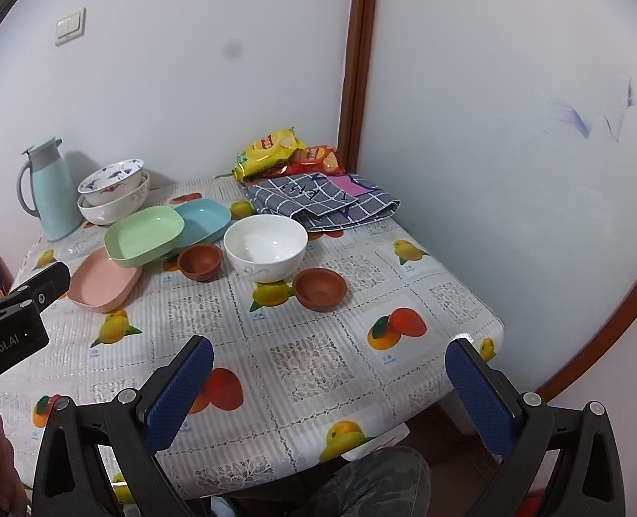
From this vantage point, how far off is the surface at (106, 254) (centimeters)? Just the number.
38.8

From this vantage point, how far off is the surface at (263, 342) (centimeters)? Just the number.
31.7

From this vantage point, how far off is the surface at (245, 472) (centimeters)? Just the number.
19.8

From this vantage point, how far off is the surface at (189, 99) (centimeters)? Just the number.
56.1

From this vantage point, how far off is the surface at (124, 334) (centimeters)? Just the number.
29.6

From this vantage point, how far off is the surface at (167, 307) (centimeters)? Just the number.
34.4

